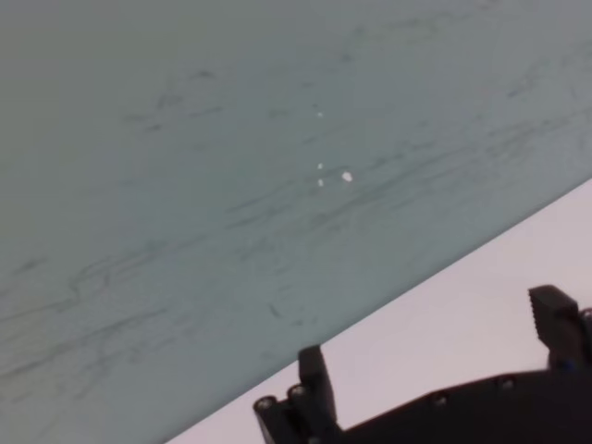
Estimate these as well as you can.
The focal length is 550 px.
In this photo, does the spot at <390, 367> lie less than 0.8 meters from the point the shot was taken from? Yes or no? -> Yes
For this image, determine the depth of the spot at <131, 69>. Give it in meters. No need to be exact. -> About 0.38 meters
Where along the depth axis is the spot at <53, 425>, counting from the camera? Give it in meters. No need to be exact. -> About 0.38 meters
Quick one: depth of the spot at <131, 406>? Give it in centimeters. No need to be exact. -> About 41 centimeters
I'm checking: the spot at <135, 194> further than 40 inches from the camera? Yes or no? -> No
